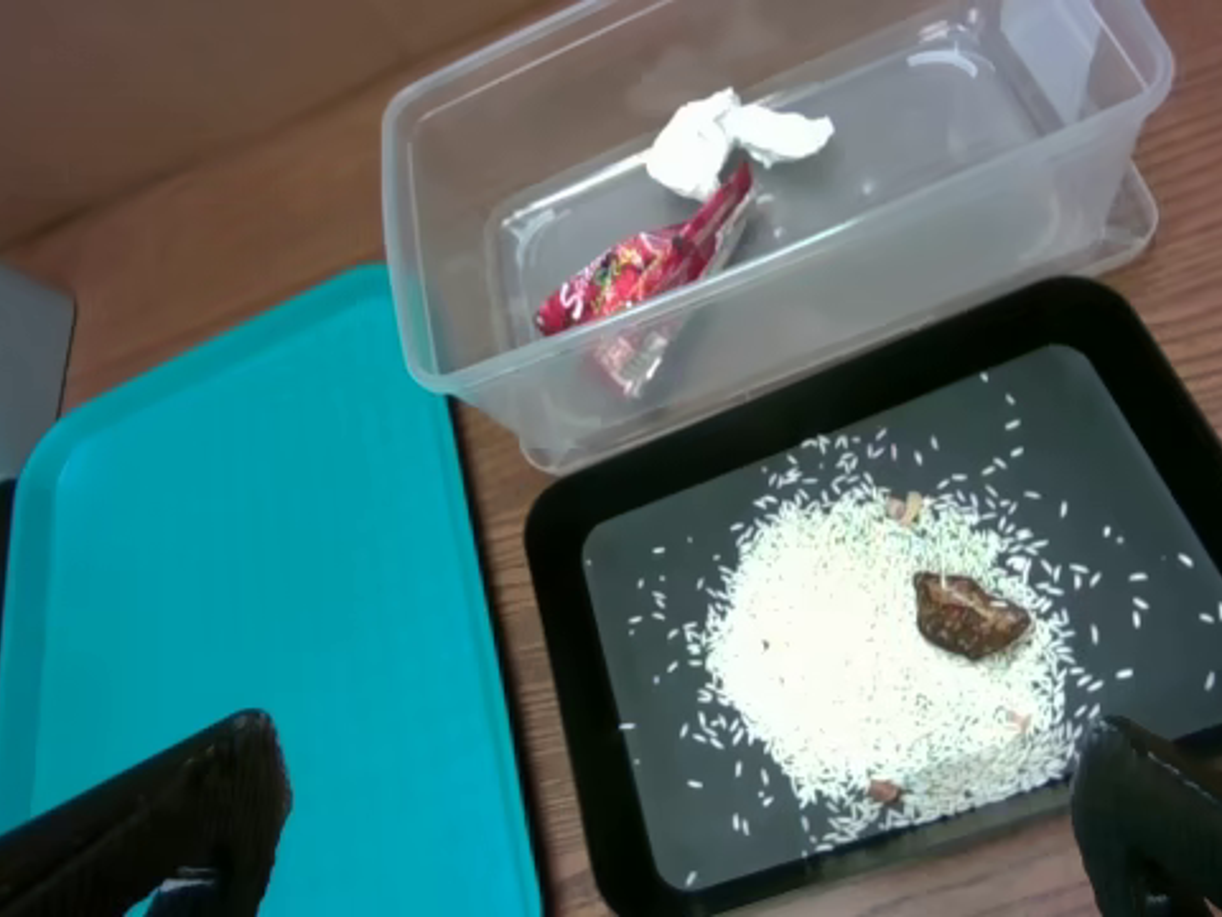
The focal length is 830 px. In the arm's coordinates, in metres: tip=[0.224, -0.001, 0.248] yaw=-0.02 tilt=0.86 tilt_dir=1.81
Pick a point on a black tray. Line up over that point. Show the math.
Black tray: at (1047, 360)
Going straight down, the gripper lands at: (865, 789)
Gap right in the picture ≈ 0.093 m
Gap up in the picture ≈ 0.178 m
Picture right, in the arm's axes = (cos(yaw), sin(yaw)) = (cos(-0.02), sin(-0.02)) = (1.000, -0.020)
Picture up, in the arm's axes = (-sin(yaw), cos(yaw)) = (0.020, 1.000)
Move = gap right * picture right + gap up * picture up = 0.093 * (1.000, -0.020) + 0.178 * (0.020, 1.000) = (0.097, 0.176) m
New position = tip + move = (0.224, -0.001) + (0.097, 0.176) = (0.321, 0.175) m
Length of the move = sqrt(0.097^2 + 0.176^2) = 0.201 m
Lined up already (within 0.02 m)? 0.201 >= 0.02, so no
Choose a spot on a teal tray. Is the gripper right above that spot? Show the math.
Teal tray: at (243, 559)
Going straight down, the gripper lands at: (865, 789)
Gap right in the picture ≈ -0.336 m
Gap up in the picture ≈ 0.119 m
Picture right, in the arm's axes = (cos(yaw), sin(yaw)) = (cos(-0.02), sin(-0.02)) = (1.000, -0.020)
Picture up, in the arm's axes = (-sin(yaw), cos(yaw)) = (0.020, 1.000)
Move = gap right * picture right + gap up * picture up = -0.336 * (1.000, -0.020) + 0.119 * (0.020, 1.000) = (-0.334, 0.126) m
New position = tip + move = (0.224, -0.001) + (-0.334, 0.126) = (-0.110, 0.125) m
Length of the move = sqrt((-0.334)^2 + 0.126^2) = 0.357 m
Lined up (within 0.02 m)? 0.357 >= 0.02, so no
